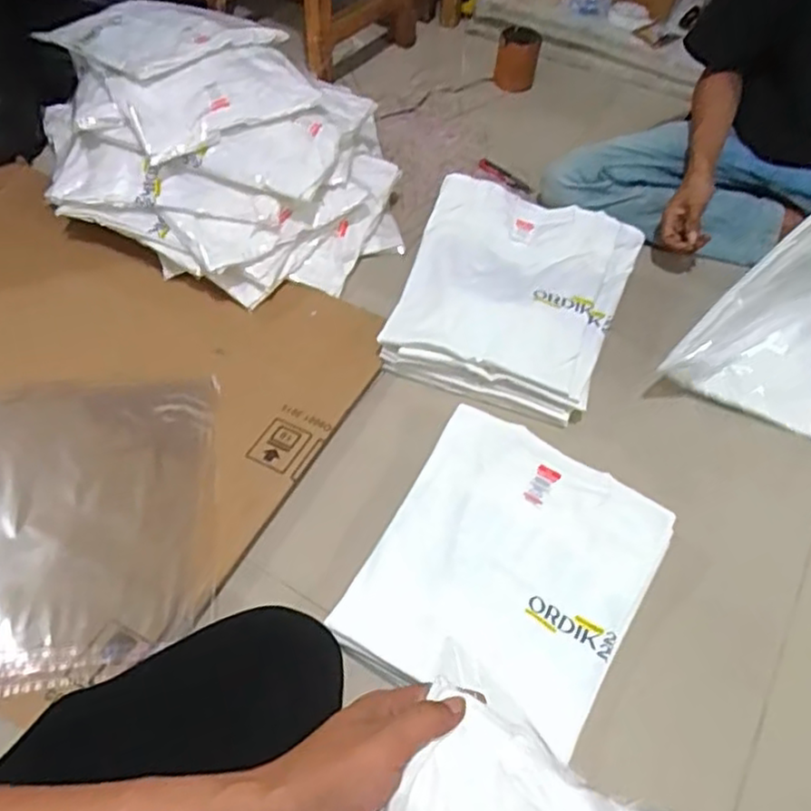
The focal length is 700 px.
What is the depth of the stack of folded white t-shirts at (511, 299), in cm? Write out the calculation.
Endpoints: (414, 259), (609, 328)
Actual size ≈ 30.4 cm
Apparent size = sqrt((609 - 414)^2 + (328 - 259)^2) = 207 px
Distance = focal length * actual size / apparent size = 700 * 30.4 / 207 = 102.8 cm
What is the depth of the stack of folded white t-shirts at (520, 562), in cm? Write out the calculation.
Endpoints: (525, 428), (400, 679)
Actual size ≈ 32.4 cm
Apparent size = sqrt((525 - 400)^2 + (679 - 428)^2) = 280 px
Distance = focal length * actual size / apparent size = 700 * 32.4 / 280 = 81.0 cm
